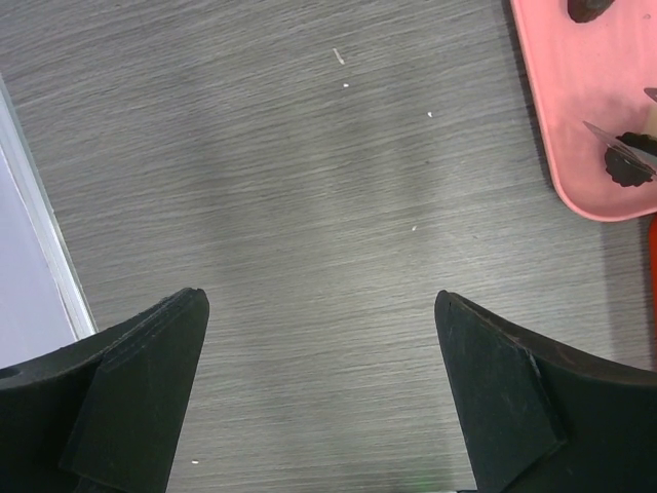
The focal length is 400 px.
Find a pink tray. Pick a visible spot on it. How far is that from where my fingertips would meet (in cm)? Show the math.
Where the fingertips would meet: at (320, 298), depth ≈ 14.9 cm
Pink tray: at (589, 71), depth ≈ 22.6 cm
Ahead = object depth − fingertip depth = 22.6 − 14.9 = 7.7 cm
Right of the fingertips ≈ 15.1 cm
Down from the fingertips ≈ -11.9 cm
Total distance = √(ahead² + right² + down²) = √(7.7² + 15.1² + (-11.9)²) = 20.7 cm
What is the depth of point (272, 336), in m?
0.307
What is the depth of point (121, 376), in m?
0.087
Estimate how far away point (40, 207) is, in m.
0.313
